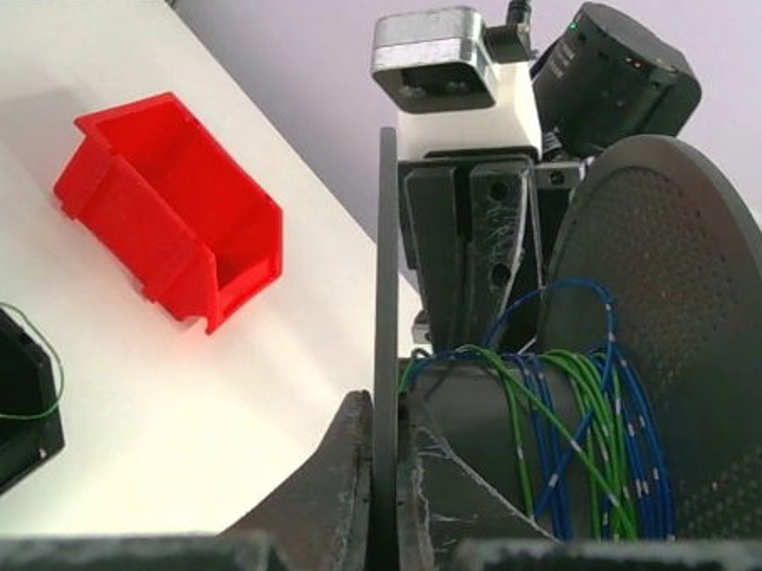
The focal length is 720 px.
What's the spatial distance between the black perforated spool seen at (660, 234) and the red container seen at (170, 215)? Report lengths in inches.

Just about 17.2 inches.

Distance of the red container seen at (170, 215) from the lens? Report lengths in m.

Somewhere near 0.533 metres.

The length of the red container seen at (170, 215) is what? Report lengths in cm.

It's about 19.3 centimetres long.

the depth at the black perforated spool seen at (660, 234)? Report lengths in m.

About 0.162 metres.

